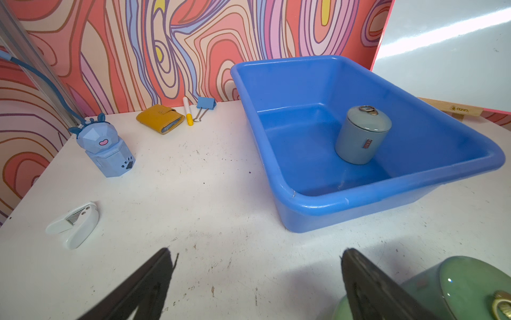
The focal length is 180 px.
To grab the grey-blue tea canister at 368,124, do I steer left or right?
right
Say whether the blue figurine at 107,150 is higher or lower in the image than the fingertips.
higher
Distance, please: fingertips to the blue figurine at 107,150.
~36.1cm
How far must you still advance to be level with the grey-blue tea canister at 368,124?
~25.0cm
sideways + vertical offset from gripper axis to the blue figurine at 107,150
27.2cm left, 4.8cm down
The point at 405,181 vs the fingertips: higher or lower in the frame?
higher
